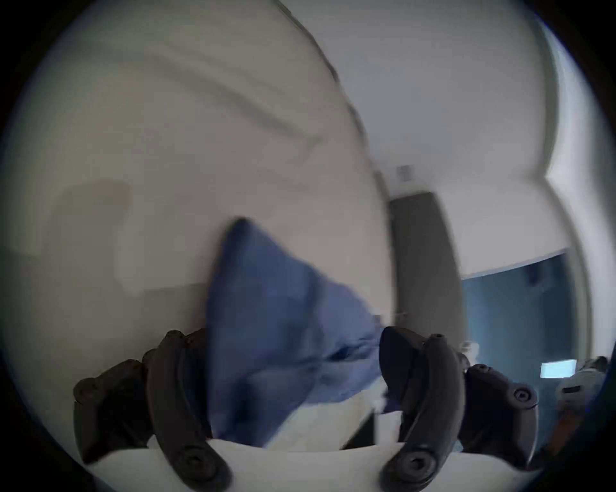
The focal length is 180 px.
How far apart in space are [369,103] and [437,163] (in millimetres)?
739

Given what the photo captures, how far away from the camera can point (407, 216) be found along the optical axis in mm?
1362

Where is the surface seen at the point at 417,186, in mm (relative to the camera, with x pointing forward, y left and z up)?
(1385, -974, 535)

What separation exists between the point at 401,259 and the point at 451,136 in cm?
102.7

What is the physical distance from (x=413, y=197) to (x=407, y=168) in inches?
11.11

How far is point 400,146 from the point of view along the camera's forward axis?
1115 millimetres

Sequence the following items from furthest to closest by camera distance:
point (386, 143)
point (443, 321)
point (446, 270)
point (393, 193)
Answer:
point (393, 193) > point (386, 143) > point (446, 270) > point (443, 321)

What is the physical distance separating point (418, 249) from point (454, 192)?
0.80m

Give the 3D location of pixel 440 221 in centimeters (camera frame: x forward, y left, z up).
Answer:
(118.2, -103.8, 19.9)

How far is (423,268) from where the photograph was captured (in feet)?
3.57

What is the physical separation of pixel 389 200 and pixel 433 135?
72.1 cm

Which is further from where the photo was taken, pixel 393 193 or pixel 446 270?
pixel 393 193

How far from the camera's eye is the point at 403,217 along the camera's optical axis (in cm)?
136.9

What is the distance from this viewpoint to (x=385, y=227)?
3.796ft

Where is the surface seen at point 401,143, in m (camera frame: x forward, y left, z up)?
(1.100, -0.690, 0.763)

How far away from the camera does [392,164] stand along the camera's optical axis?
127.1 centimetres

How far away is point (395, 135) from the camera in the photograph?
1.06 meters

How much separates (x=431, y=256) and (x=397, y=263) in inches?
9.98

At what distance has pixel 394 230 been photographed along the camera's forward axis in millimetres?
1356

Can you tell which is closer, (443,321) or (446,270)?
(443,321)

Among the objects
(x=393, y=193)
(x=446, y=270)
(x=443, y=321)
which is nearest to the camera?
(x=443, y=321)

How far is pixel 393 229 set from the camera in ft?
4.48
